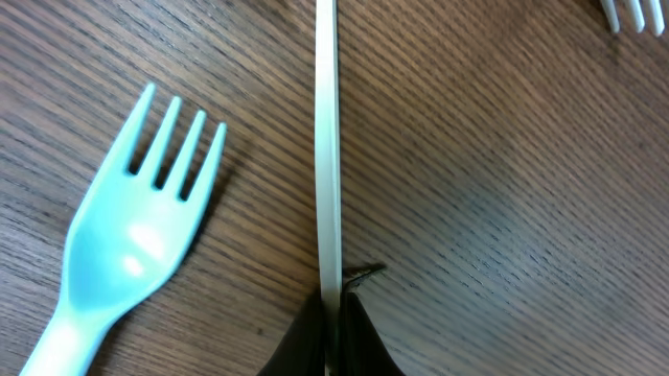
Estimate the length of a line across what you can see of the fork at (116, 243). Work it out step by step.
Actual size ≈ 2.5 cm
Opposite edges: (72, 221), (173, 273)
Apparent size = sqrt((173 - 72)^2 + (273 - 221)^2) = 114 px
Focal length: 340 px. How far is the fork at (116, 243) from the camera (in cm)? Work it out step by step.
Distance = focal length * actual size / apparent size = 340 * 2.5 / 114 = 7.5 cm
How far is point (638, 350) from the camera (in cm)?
12.2
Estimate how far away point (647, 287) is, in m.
0.114
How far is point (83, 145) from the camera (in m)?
0.078
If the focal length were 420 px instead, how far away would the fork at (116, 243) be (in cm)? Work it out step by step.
Distance = focal length * actual size / apparent size = 420 * 2.5 / 114 = 9.2 cm
